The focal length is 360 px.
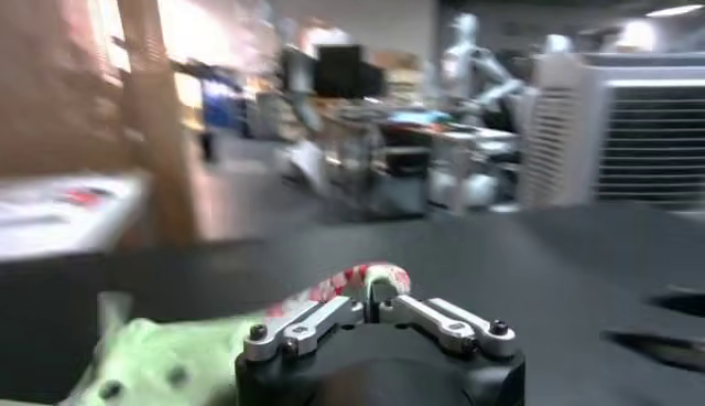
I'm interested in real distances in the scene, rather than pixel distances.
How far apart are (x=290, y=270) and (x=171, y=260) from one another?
189 millimetres

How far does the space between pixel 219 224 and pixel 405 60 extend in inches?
217.52

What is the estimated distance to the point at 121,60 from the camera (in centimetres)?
109.7

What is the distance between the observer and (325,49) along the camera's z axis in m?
2.197

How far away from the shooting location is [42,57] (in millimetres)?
1069

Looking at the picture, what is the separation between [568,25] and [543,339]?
8.053 m

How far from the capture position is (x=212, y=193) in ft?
11.637

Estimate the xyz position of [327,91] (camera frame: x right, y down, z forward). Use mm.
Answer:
(-159, -709, 2273)

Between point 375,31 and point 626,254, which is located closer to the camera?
point 626,254

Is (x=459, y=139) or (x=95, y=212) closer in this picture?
(x=95, y=212)

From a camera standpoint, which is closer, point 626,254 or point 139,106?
point 626,254

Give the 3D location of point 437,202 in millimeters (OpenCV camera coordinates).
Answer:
(697, -14, 2973)

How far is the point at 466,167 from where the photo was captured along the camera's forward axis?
1880 millimetres

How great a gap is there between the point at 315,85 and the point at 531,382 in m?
2.191

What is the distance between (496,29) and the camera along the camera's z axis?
6.852m

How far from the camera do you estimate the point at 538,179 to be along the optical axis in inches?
61.13

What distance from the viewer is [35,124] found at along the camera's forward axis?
111.1cm
